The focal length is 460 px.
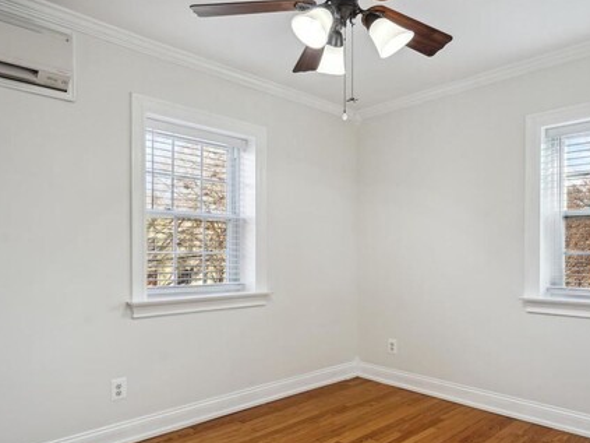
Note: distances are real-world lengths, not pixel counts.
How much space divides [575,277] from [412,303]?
1320 mm

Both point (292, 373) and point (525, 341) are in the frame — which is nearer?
point (525, 341)

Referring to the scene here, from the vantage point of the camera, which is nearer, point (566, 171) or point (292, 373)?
point (566, 171)

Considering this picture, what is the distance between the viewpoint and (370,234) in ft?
14.3

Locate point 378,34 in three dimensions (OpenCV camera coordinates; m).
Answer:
(0.40, -0.87, 2.18)

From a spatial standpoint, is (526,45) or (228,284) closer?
(526,45)

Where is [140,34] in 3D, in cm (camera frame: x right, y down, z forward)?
(-97, -118, 305)

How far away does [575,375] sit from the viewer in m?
2.93

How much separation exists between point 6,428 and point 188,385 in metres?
1.08

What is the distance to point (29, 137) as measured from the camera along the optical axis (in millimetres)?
2672

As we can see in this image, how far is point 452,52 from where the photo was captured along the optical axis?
125 inches

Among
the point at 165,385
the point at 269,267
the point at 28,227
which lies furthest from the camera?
the point at 269,267

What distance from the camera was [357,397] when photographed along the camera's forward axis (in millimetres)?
3706

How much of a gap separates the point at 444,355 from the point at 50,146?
3.18 meters

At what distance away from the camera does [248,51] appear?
324cm

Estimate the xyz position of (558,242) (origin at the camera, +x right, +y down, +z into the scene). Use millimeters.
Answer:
(1898, 151, 3179)

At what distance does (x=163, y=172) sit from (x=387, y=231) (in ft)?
6.66

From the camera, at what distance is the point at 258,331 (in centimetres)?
366

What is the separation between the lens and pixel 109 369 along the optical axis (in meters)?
2.87

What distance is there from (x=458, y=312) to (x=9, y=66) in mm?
3399

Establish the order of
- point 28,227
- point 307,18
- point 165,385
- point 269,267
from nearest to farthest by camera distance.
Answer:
1. point 307,18
2. point 28,227
3. point 165,385
4. point 269,267

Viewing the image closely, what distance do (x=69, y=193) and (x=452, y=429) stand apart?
2.87m

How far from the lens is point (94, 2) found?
2696mm
